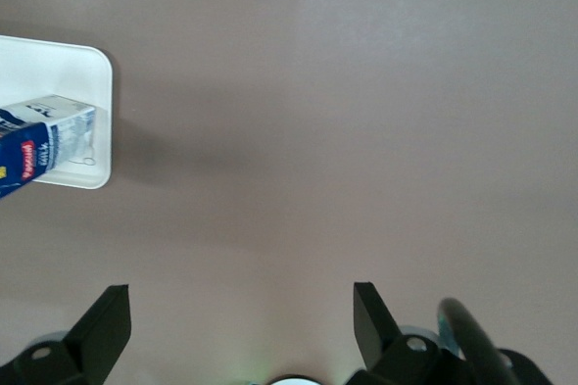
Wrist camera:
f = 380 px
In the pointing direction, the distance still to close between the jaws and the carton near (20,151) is 0.269 meters.
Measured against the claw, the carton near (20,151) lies left.
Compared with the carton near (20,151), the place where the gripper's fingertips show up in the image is lower.
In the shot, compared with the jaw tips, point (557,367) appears lower.
